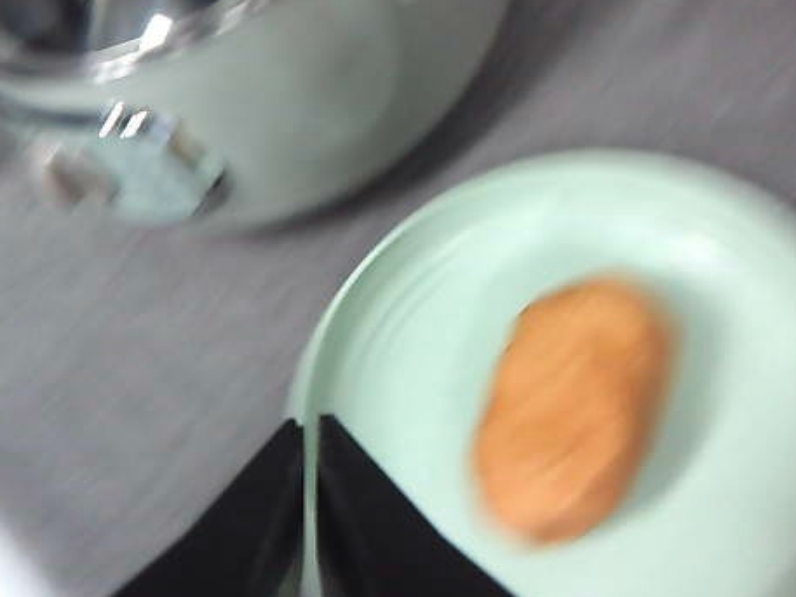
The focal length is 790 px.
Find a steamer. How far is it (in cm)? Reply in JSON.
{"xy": [206, 32], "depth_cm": 26.6}
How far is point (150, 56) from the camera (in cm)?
27.0
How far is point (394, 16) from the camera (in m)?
0.291
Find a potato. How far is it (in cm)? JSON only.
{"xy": [572, 404], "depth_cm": 24.6}
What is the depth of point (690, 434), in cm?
28.1
